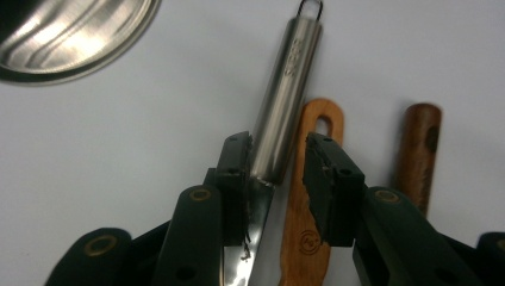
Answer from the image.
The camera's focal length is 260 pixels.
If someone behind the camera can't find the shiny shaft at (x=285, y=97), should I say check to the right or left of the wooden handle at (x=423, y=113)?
Left
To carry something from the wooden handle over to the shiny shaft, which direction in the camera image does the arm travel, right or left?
Left
